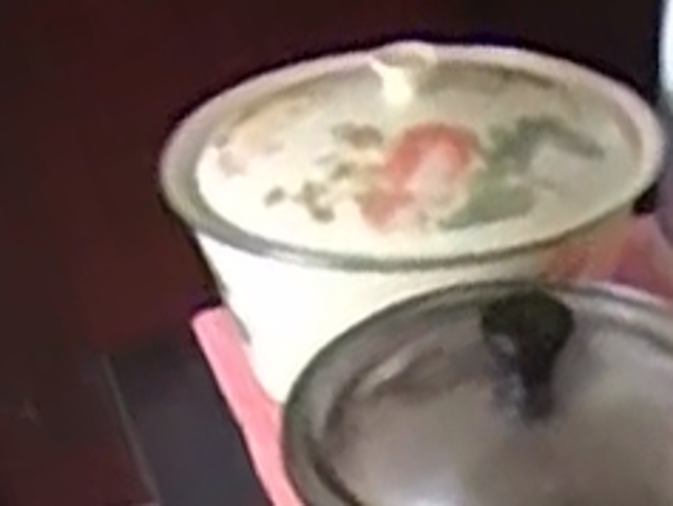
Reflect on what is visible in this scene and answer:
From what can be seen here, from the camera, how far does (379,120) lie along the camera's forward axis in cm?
91.3

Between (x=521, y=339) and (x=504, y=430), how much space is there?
4.0cm

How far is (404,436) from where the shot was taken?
767mm

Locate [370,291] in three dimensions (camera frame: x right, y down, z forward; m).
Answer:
(0.017, 0.019, 0.851)

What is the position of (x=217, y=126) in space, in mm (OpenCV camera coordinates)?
(-67, -71, 997)

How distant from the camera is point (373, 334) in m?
0.819

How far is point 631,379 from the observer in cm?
79.6

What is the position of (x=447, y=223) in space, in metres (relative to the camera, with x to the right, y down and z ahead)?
(0.056, -0.015, 0.876)

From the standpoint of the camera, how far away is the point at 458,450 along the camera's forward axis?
746 mm

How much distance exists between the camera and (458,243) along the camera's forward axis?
0.856 metres

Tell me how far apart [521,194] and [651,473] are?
203 millimetres

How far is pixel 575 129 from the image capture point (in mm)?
911

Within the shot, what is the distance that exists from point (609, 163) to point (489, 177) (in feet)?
0.218

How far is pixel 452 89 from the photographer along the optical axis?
908mm

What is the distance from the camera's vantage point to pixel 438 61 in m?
0.916
